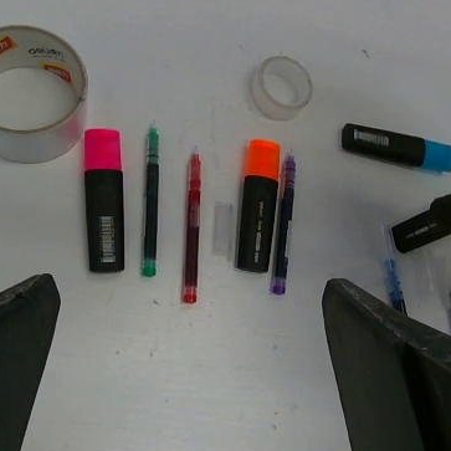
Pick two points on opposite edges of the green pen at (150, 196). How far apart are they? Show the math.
True size ≈ 11.7 cm
Endpoints: (148, 276), (153, 126)
Apparent size = √((153 - 148)² + (276 - 126)²) = 150 px
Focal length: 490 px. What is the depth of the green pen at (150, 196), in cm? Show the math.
Distance from the camera = focal length × true size / apparent size = 490 × 11.7 / 150 = 38.2 cm
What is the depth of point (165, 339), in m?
0.343
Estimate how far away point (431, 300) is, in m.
0.405
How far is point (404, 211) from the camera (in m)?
0.422
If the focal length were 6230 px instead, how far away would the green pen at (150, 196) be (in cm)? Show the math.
Distance from the camera = focal length × true size / apparent size = 6230 × 11.7 / 150 = 485.9 cm
